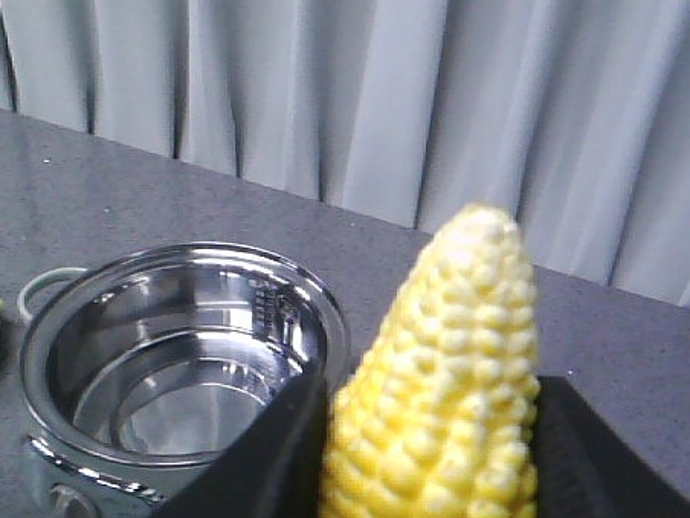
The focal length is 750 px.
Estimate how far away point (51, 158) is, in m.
0.982
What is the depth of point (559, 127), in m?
0.839
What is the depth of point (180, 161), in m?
1.015
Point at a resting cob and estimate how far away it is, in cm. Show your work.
Position in the image: (428, 472)
Opposite edges: (331, 419), (531, 420)
Apparent size = sqrt((531 - 331)^2 + (420 - 419)^2) = 200 px
Physical size: about 2.9 cm
Depth = focal length * physical size / apparent size = 750 * 2.9 / 200 = 10.9 cm
